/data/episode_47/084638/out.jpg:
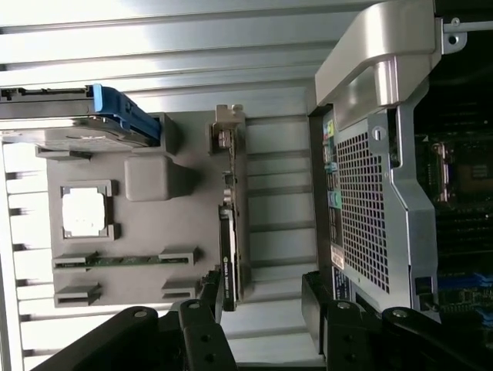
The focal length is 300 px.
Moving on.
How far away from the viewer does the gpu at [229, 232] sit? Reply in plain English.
It's about 0.257 m away.
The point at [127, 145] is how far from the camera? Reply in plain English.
0.276 m from the camera.
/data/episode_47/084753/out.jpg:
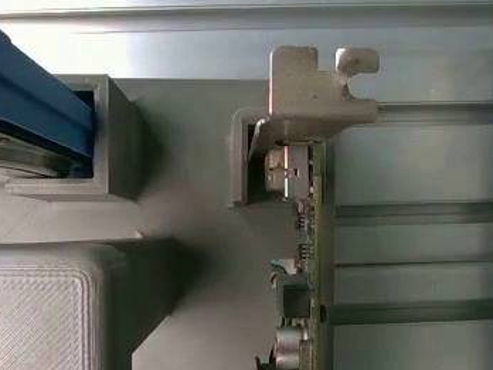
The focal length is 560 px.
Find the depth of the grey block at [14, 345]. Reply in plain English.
The camera is 0.076 m from the grey block at [14, 345].
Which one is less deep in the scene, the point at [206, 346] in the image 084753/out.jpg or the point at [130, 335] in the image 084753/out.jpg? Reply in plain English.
Looks like the point at [130, 335] in the image 084753/out.jpg.
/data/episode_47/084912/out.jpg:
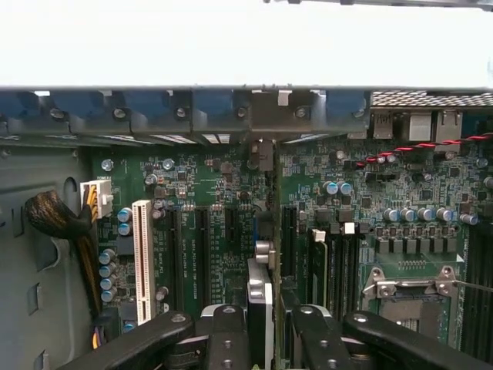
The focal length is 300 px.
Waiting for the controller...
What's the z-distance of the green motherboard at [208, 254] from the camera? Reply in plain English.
The green motherboard at [208, 254] sits about 0.216 m away.
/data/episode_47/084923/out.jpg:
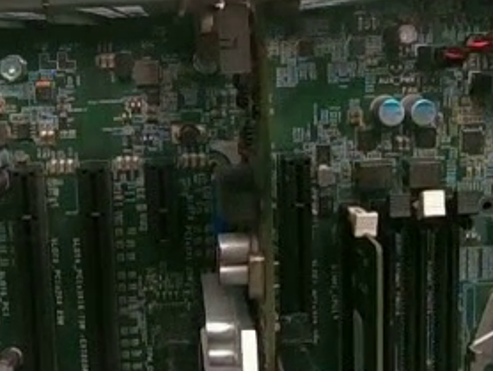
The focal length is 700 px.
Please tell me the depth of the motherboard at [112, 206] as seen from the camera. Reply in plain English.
The camera is 0.216 m from the motherboard at [112, 206].
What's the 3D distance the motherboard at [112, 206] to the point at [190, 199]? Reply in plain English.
0.024 m or so.
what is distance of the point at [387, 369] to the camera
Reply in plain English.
I'd estimate 0.235 m.
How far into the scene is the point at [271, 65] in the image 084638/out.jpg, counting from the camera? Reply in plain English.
The point at [271, 65] in the image 084638/out.jpg sits about 0.336 m away.
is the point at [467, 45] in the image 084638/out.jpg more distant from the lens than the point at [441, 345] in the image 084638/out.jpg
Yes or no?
yes
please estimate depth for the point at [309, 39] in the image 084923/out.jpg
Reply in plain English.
0.213 m.
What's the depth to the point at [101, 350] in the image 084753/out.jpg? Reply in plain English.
0.077 m, roughly.
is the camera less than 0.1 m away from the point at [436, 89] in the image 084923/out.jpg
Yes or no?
no
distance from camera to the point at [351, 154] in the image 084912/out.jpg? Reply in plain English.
Roughly 0.216 m.
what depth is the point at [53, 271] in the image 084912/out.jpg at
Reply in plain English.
I'd say 0.173 m.
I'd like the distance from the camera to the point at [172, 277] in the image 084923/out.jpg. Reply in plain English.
0.224 m.
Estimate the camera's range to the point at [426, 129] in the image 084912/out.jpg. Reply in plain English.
Around 0.190 m.
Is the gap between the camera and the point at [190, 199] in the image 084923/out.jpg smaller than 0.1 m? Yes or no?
no
